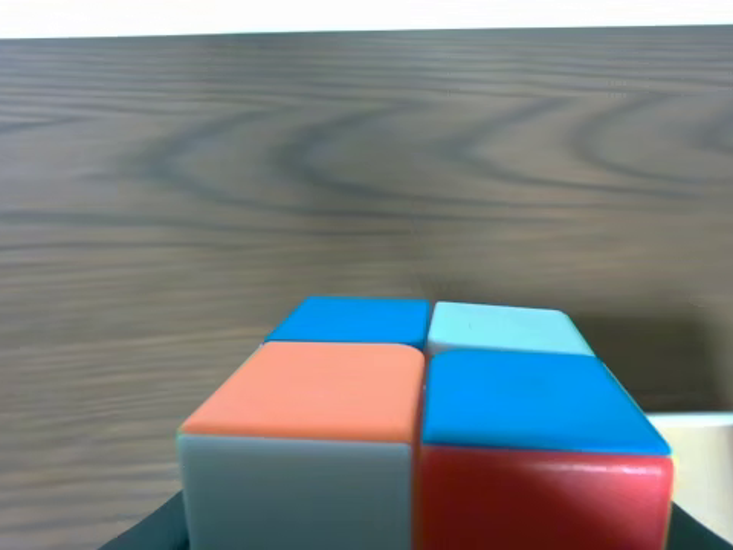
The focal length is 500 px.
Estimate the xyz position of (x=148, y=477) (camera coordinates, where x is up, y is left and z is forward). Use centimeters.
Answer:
(-10.8, 11.5, 27.4)

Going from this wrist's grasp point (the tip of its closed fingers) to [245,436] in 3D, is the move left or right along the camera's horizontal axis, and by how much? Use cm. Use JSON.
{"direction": "left", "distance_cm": 2.2}

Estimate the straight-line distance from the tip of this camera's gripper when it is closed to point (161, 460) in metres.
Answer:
0.226

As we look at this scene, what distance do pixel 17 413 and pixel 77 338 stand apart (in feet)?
0.153

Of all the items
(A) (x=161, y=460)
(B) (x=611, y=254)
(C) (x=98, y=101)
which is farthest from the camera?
(C) (x=98, y=101)

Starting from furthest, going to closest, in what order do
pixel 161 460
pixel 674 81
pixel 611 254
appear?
pixel 674 81 → pixel 611 254 → pixel 161 460

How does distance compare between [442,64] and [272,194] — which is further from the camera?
[442,64]

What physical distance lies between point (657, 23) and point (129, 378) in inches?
17.94

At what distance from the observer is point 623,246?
31.9 cm

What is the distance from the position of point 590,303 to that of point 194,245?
0.250m

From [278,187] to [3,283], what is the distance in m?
0.164

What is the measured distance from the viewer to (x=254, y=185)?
0.325 m

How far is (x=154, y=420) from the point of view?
0.282m

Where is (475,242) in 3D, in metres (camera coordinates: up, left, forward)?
(0.021, -0.071, 0.318)

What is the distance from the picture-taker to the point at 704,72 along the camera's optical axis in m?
0.364

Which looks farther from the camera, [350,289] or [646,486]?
[350,289]

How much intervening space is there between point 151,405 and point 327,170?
174mm

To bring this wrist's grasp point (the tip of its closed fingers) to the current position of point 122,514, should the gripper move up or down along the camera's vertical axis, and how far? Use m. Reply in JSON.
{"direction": "down", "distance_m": 0.090}

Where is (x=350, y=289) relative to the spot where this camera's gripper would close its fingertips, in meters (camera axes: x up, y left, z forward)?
(0.025, 0.017, 0.212)

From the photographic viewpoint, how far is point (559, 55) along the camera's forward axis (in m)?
0.363

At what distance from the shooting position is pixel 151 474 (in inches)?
10.81

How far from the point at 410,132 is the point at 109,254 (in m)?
0.204

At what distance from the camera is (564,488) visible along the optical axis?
2.10 inches

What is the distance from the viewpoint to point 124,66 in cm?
34.6

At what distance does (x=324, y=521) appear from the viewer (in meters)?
0.060

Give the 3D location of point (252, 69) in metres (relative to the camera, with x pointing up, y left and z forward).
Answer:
(0.141, 0.077, 0.349)

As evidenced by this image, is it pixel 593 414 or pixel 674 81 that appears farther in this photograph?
pixel 674 81
